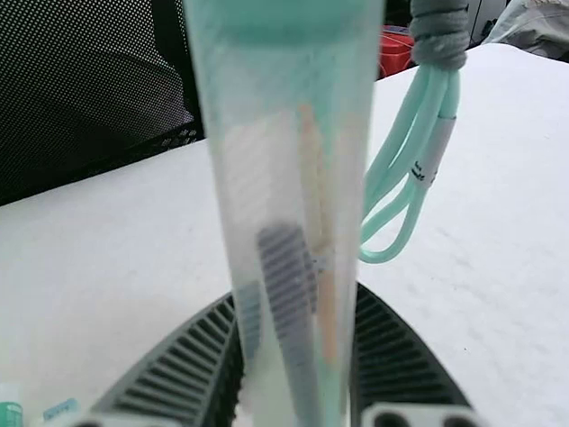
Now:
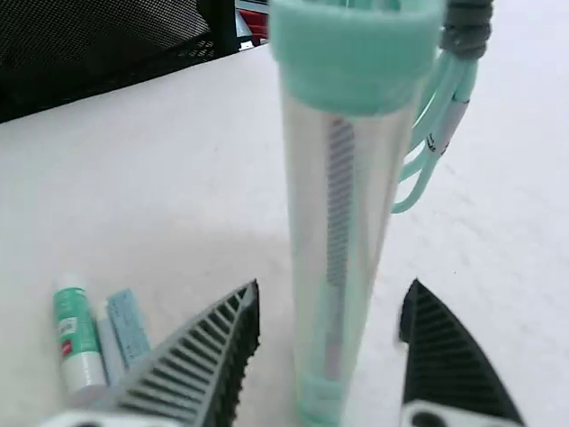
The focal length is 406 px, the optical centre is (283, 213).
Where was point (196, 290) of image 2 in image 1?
hidden
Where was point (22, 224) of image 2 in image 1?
out of view
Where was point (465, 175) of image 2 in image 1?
[459, 235]
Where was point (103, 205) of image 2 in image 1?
[56, 300]
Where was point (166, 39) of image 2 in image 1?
[148, 132]
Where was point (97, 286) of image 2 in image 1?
[36, 398]
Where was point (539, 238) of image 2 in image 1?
[557, 299]
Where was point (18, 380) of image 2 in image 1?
out of view
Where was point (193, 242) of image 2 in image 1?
[154, 335]
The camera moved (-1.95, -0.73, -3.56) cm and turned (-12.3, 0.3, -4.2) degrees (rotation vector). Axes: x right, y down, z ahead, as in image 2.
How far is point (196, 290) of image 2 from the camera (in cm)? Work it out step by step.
Match in image 1: hidden, so can't triangulate
Depth by eye ≈ 28.1 cm
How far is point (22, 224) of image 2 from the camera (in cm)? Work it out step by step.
Match in image 1: out of view, so can't triangulate
Depth by eye ≈ 33.0 cm
